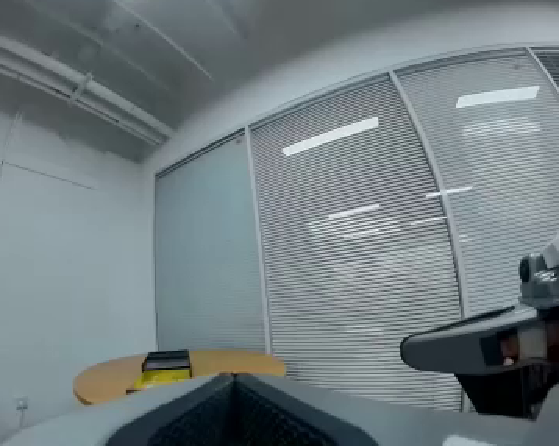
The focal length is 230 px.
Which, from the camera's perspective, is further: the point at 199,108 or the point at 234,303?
the point at 199,108

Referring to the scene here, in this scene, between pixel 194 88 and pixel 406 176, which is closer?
pixel 406 176

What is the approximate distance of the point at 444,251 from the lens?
1.152 metres

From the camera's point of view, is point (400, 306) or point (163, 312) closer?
point (400, 306)

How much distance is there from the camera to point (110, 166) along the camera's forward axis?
2021 millimetres

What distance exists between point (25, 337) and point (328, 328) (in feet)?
6.698

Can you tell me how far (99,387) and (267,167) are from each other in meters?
1.600

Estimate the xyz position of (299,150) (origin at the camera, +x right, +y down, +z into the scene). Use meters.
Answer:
(0.138, -0.497, 1.628)

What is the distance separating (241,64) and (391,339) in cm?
254.0

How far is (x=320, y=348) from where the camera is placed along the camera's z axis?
123.9cm

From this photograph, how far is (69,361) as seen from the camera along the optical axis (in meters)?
1.138

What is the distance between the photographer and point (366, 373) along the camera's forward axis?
1112 mm

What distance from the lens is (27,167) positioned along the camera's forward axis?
1.237m

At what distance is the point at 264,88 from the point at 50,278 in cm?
230.4

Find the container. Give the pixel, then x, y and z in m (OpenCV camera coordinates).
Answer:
(164, 365), at (-0.470, 0.598, 0.795)

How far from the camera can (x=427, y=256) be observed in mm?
1178

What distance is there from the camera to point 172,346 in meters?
1.637

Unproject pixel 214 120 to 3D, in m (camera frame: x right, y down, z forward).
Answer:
(-0.562, -0.951, 2.058)
